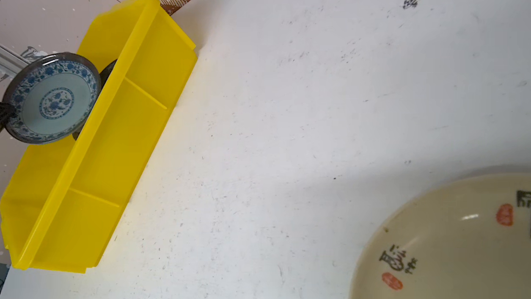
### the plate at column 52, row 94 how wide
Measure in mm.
143 millimeters

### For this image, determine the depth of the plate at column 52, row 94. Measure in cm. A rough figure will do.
43 centimeters

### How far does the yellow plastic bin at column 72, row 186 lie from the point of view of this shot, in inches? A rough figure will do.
14 inches

